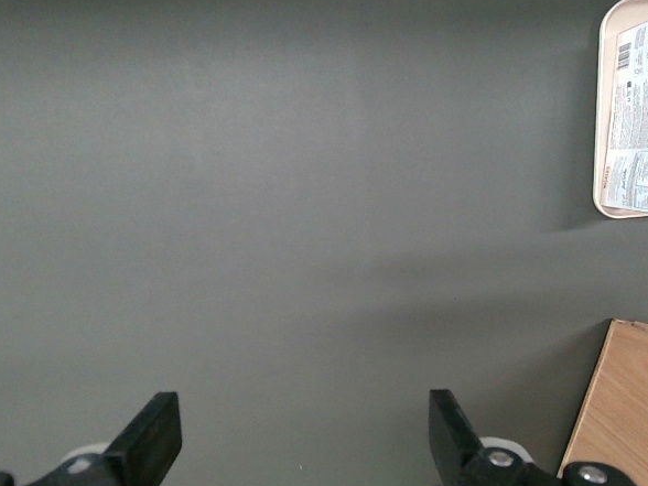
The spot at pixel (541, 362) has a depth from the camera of 60.1 cm.
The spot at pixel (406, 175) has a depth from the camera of 55.5 cm.
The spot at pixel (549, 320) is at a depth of 58.7 cm.
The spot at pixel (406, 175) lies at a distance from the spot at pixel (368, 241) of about 9.9 cm.
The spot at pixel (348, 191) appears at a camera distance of 56.2 cm.
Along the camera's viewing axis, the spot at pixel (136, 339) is 61.2 cm out.
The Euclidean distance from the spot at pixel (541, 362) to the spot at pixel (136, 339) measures 58.3 cm.
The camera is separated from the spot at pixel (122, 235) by 58.0 cm.
